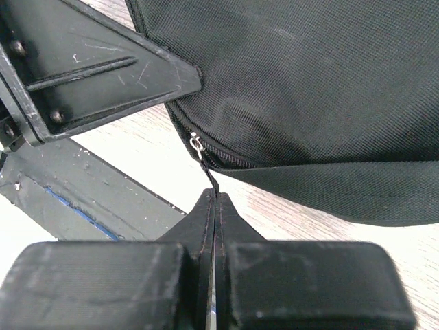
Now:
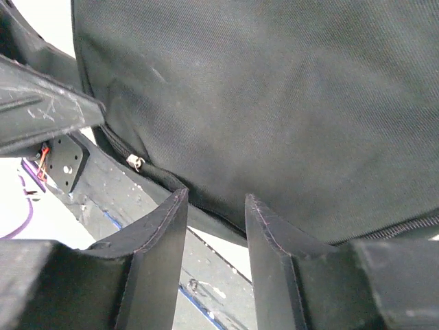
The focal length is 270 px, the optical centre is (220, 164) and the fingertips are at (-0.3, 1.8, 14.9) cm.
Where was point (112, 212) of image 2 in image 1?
[55, 187]
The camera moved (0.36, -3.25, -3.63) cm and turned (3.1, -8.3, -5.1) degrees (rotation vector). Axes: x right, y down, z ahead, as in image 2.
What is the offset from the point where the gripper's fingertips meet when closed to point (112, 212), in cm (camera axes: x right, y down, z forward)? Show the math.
In image 1: (55, 187)
Lens distortion: small
Corrected for the turn = (55, 187) rotated by (-3.1, 8.3, 5.1) degrees = (102, 187)
Parallax in y = 187 - 212 = -25 px
Pixels from centre = 187 - 164 = 23 px
Depth = (focal length * move down - pixels from centre * move ahead) / parallax = (270 * (-3.25) - 23 * (-3.63)) / (-25) = (-877.5 - (-83.49)) / (-25) = -794.01 / (-25) = 31.8 cm
Right of the camera: about -12.9 cm
Down from the camera: about 5.7 cm
Offset = (right, down, depth) - fingertips = (-12.9, 5.7, 31.8) - (-0.3, 1.8, 14.9) = (-12.6, 3.9, 16.9) cm
Would closing now pinch that exact spot? no
